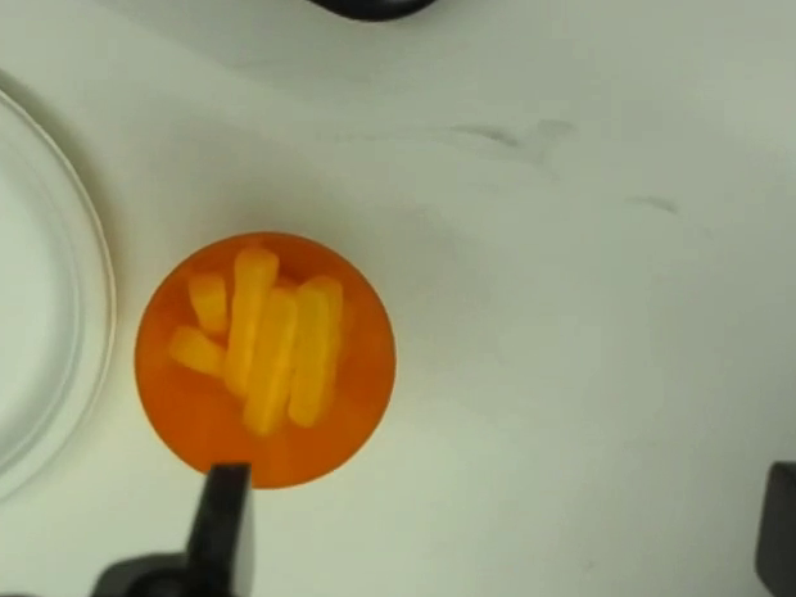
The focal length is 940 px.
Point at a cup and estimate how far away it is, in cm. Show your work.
Pixel: (190, 408)
Edge pixels: (140, 323), (391, 393)
Size in the image = √((391 − 140)² + (393 − 323)²) = 261 px
Real size ≈ 8.4 cm
Distance from the camera = focal length × real size / size in the image = 940 × 8.4 / 261 = 30.3 cm
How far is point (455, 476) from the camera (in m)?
0.380
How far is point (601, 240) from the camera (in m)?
0.362
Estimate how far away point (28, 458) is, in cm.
35.5
